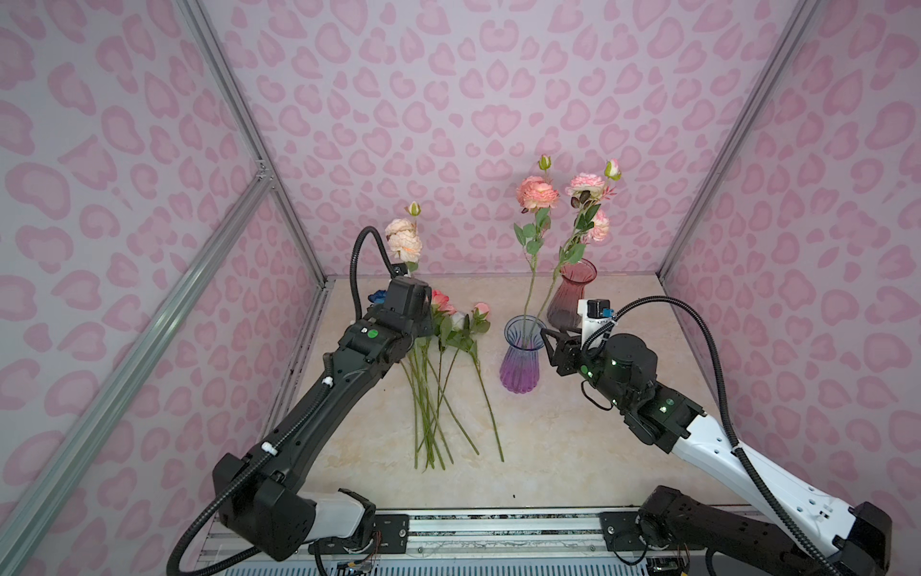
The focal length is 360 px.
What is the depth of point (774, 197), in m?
0.814
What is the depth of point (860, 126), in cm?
64.0
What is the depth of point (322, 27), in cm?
74.5
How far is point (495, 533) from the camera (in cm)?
76.3
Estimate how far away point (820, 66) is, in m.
0.704
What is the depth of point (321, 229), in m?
1.119
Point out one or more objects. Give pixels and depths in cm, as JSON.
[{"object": "aluminium diagonal frame bar", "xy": [150, 344], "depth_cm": 58.9}, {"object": "aluminium base rail", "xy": [454, 536], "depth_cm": 76.4}]
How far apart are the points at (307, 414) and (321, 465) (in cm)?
48.6
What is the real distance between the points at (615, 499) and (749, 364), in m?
0.484
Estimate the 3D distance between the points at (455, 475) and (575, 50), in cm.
98.6
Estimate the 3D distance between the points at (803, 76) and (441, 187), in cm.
83.2
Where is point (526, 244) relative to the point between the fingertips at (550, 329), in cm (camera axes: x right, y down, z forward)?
-4.3, -17.8, 4.1
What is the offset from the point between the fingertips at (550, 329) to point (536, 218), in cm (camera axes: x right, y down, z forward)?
-2.4, -23.1, 3.1
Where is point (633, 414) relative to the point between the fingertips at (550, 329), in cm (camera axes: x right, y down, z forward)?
8.3, 11.7, -18.9
